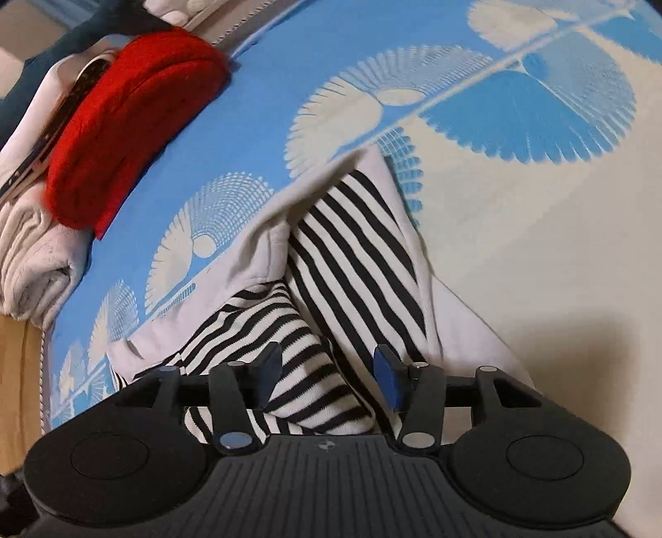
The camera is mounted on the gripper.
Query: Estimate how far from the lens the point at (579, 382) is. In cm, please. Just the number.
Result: 13.7
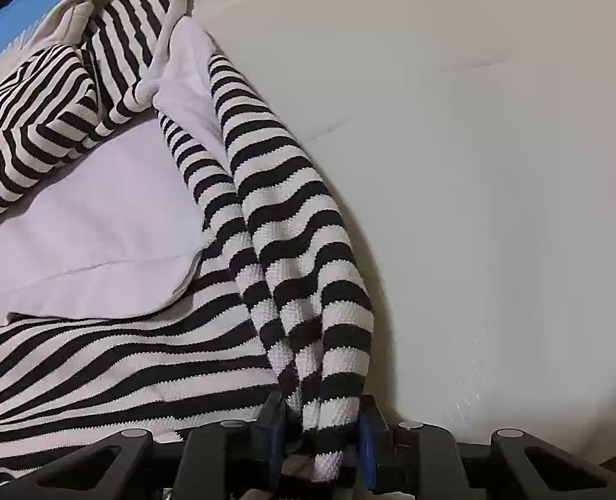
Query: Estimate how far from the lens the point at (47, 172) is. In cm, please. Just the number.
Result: 28.0
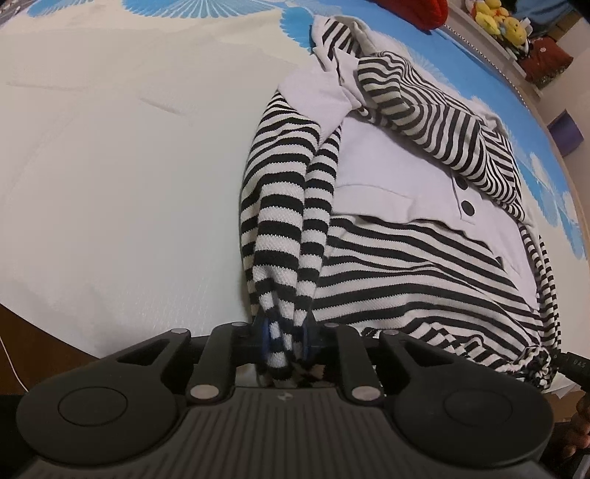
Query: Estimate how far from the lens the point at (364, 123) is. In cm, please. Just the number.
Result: 27.5
